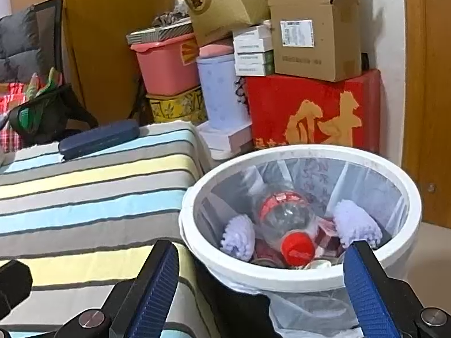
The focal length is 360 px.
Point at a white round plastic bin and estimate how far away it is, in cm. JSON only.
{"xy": [235, 273], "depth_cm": 26.1}
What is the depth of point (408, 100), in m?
0.93
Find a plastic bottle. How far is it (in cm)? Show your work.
Pixel: (287, 219)
Opposite edges: (269, 244), (310, 205)
Apparent size = √((310 − 269)² + (244 − 205)²) = 57 px
Physical size ≈ 5.8 cm
Depth = focal length × physical size / apparent size = 360 × 5.8 / 57 = 36.6 cm
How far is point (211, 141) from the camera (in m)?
1.16
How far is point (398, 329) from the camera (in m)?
0.07
